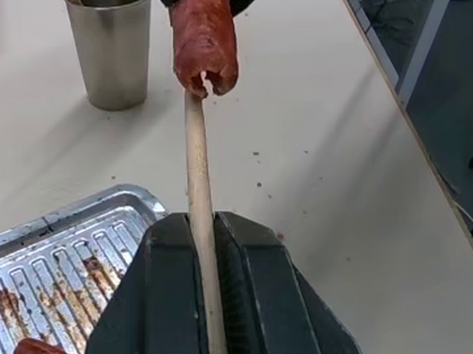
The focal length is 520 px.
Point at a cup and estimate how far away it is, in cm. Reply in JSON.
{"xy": [110, 25], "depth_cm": 34.4}
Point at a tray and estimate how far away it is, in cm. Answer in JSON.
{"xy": [41, 279], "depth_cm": 27.2}
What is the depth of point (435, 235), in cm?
30.1
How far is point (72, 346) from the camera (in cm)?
24.4
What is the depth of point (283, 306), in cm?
6.7
